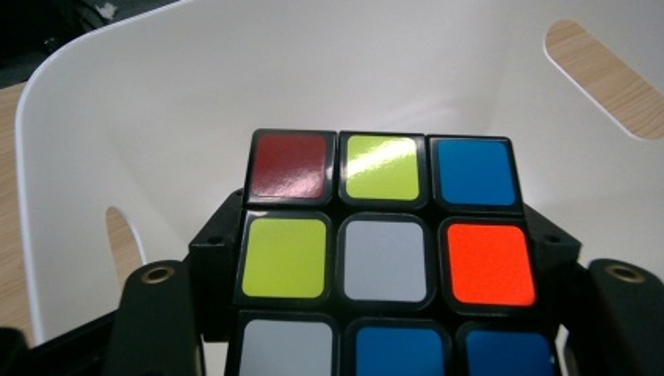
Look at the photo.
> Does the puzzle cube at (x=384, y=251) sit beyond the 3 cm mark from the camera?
yes
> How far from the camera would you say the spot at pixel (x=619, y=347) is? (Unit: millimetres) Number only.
51
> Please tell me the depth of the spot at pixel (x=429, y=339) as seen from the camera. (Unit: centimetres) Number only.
6.3
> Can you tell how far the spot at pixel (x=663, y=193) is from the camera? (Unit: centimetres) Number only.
17.8
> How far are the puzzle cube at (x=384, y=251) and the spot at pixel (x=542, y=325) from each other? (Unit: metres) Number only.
0.033
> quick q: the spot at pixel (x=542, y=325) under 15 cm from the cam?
yes
